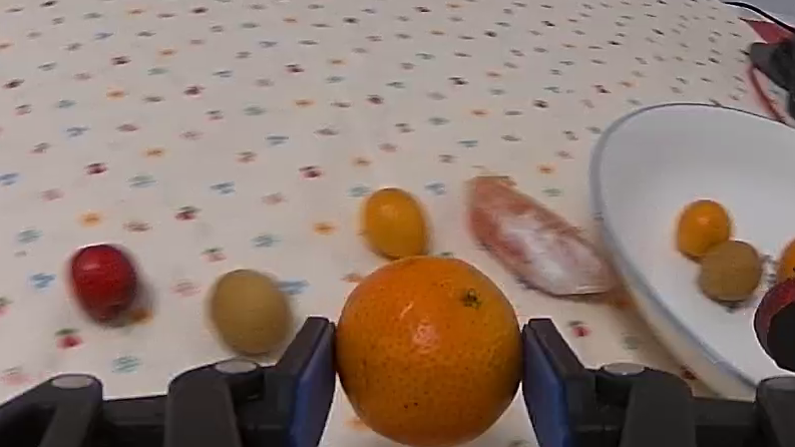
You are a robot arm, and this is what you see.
Should a rope on the pink pomelo segment be pulled leftwards to centre it in the frame?
[A] no
[B] yes
Answer:
B
If this image were split down the middle into two tiles, which tile would lack the pink pomelo segment, right or left?
[A] left
[B] right
Answer:
A
